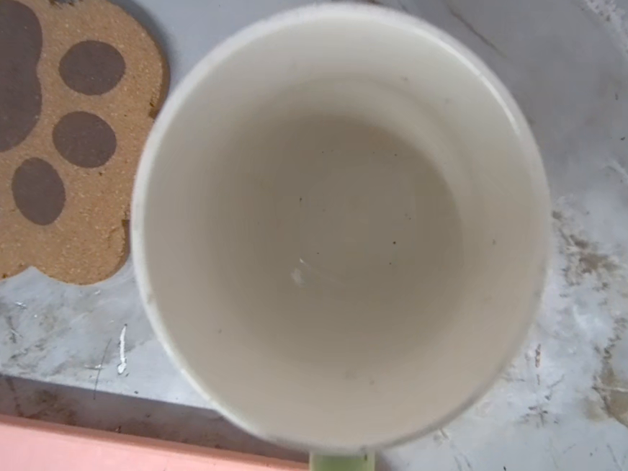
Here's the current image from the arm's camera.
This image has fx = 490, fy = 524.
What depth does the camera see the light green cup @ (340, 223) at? Estimated at 7.6 in.
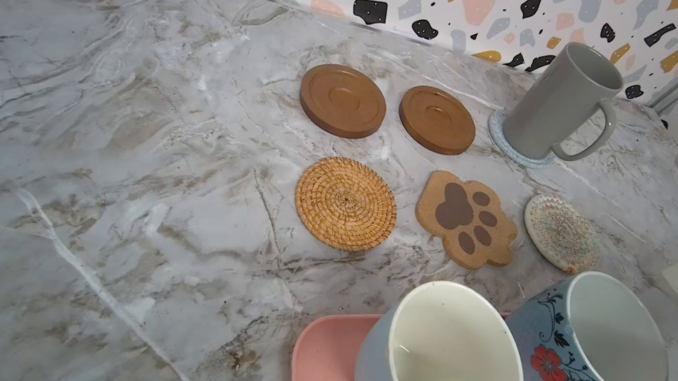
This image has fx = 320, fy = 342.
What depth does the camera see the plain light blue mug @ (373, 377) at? Estimated at 7.3 in.
